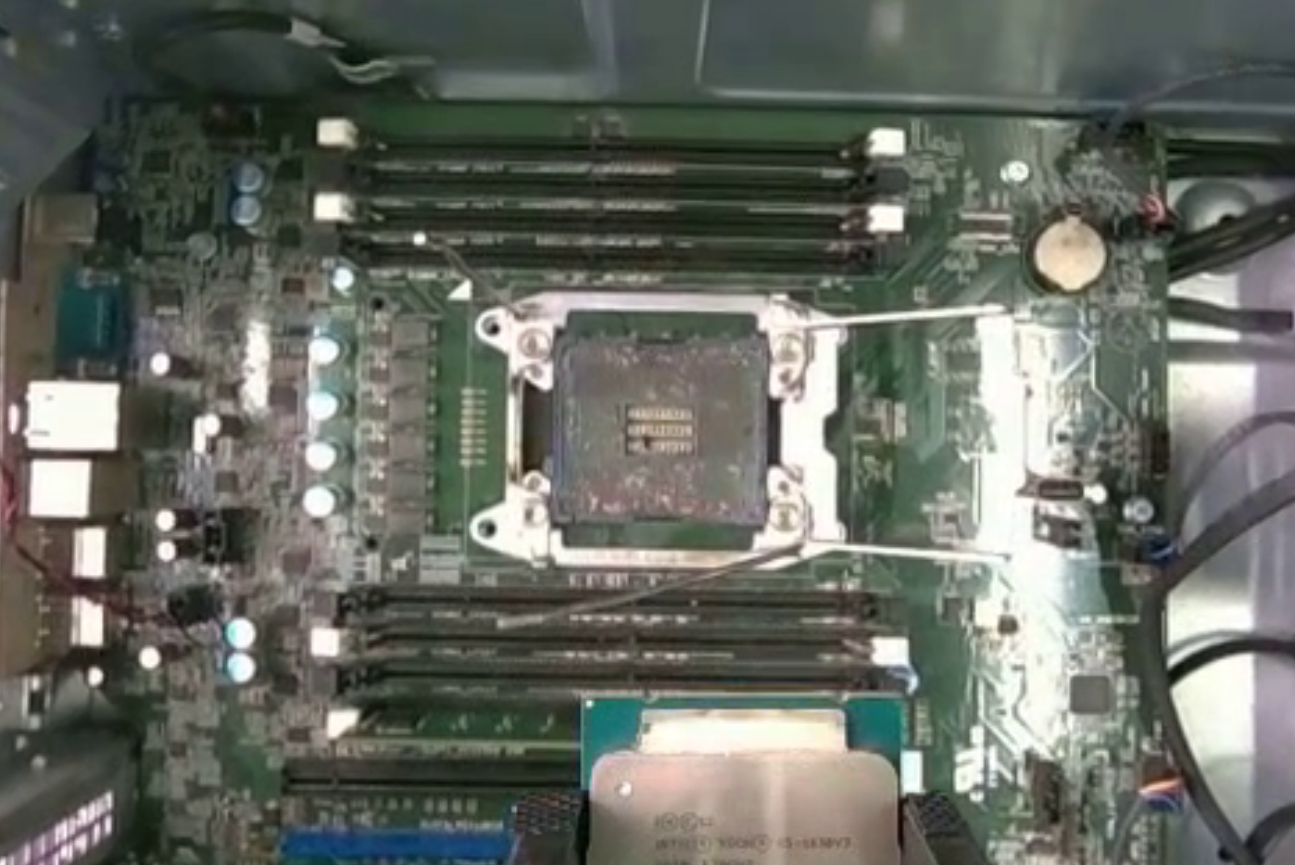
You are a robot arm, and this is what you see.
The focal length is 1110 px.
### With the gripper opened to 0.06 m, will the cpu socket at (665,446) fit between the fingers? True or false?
False

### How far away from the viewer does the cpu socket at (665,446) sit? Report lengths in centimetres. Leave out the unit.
30.4

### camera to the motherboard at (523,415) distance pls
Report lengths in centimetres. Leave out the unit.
30.4

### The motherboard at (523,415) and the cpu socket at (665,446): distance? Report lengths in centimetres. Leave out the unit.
4.0

